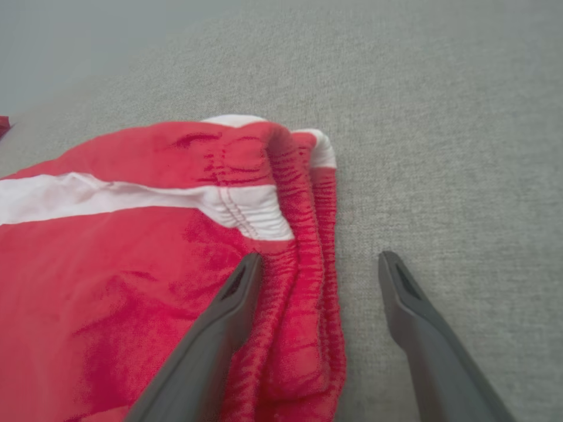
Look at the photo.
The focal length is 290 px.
- Determine the additional camera distance of the spot at (209, 222) over the spot at (434, 282). Reply in plain English.
- The camera's distance to the spot at (209, 222) is greater than its distance to the spot at (434, 282) by 0.033 meters.
- Camera-to-spot at (174, 265) range? Reply in plain English.
- Along the camera's viewing axis, the spot at (174, 265) is 0.118 meters out.
- Need depth of the spot at (237, 325) from the camera. Reply in plain English.
- The spot at (237, 325) has a depth from the camera of 0.081 meters.
- At what distance from the camera does the spot at (253, 130) appear? Reply in plain English.
- Seen from the camera, the spot at (253, 130) lies at a depth of 0.091 meters.
